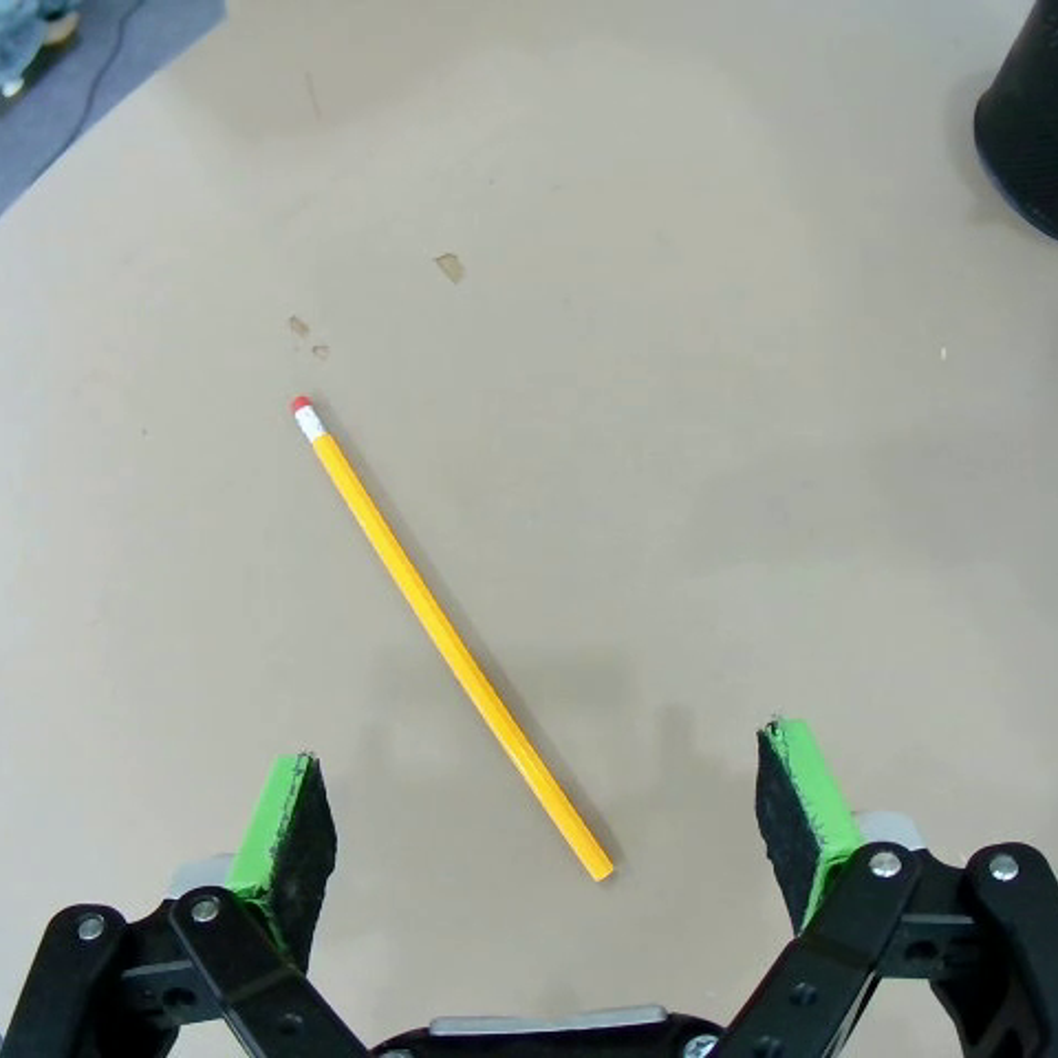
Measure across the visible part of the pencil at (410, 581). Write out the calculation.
Actual size: about 18.5 cm
Opposite edges: (294, 403), (605, 879)
Size in the image = sqrt((605 - 294)^2 + (879 - 403)^2) = 569 px
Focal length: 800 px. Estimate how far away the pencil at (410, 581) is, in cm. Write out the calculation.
Depth = focal length * actual size / size in the image = 800 * 18.5 / 569 = 26.0 cm
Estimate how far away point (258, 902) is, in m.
0.10
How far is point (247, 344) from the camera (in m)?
0.27
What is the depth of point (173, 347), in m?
0.28
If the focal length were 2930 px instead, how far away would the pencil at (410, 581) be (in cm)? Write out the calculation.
Depth = focal length * actual size / size in the image = 2930 * 18.5 / 569 = 95.3 cm
